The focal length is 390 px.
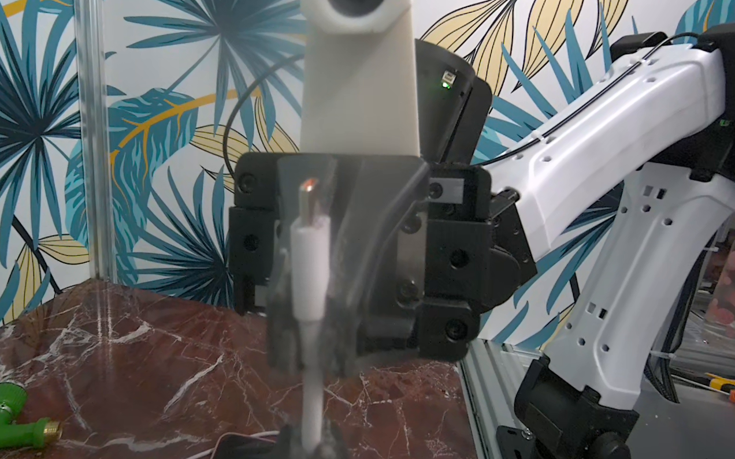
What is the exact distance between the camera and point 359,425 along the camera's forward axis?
50.4 cm

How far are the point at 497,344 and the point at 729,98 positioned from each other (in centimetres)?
51.7

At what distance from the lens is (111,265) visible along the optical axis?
762mm

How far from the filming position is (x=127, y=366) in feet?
1.67

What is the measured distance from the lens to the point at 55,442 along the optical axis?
382 millimetres

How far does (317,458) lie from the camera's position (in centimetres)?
7.9

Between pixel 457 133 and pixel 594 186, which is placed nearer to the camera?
pixel 457 133

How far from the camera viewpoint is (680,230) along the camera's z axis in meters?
0.35

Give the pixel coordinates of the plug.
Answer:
[305,264]

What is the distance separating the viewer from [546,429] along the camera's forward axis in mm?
392

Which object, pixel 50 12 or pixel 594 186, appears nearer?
pixel 594 186

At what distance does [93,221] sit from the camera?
71.7 cm

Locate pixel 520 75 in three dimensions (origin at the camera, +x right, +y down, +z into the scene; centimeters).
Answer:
(22.6, -22.1, 63.1)

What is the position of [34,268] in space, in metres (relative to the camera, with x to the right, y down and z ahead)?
(-0.589, 0.065, 0.602)

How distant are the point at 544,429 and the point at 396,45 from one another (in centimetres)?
37.9

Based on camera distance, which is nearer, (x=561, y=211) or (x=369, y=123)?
(x=369, y=123)

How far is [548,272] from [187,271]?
67.7 centimetres

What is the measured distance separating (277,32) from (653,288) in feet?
1.95
